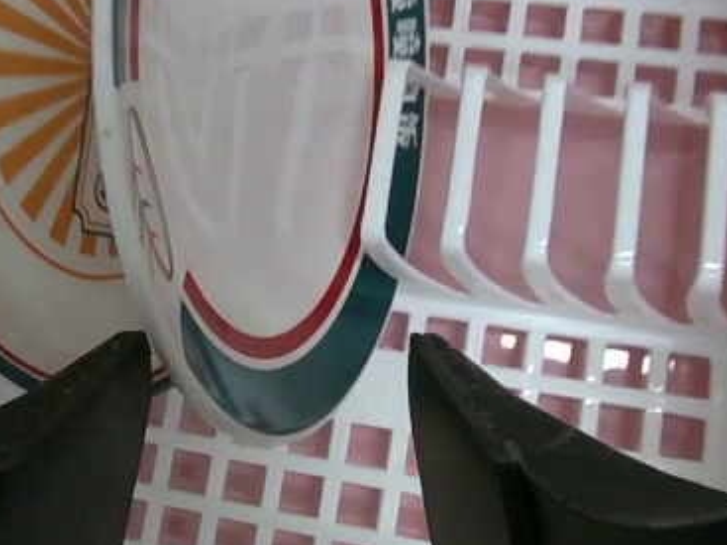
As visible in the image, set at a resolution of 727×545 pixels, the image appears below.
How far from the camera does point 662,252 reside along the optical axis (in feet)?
0.839

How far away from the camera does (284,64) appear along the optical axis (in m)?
0.190

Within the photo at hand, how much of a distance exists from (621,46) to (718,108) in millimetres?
64

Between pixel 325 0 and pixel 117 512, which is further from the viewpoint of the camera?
pixel 325 0

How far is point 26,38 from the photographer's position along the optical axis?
168mm

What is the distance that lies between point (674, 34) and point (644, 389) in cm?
12.4

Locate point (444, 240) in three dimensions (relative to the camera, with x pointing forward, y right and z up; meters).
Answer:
(0.224, 0.023, 0.009)

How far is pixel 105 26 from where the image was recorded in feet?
0.368

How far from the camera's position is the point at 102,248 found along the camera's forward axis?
0.198 meters

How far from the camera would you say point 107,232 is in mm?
200

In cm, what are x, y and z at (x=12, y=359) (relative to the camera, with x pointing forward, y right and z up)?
(15.6, -7.3, -1.8)

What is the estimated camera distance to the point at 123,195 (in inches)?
4.67

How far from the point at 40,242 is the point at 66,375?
2.75 inches

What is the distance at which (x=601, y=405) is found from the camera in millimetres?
258

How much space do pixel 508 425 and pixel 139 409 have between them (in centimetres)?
7.6

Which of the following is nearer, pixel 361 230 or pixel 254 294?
pixel 254 294
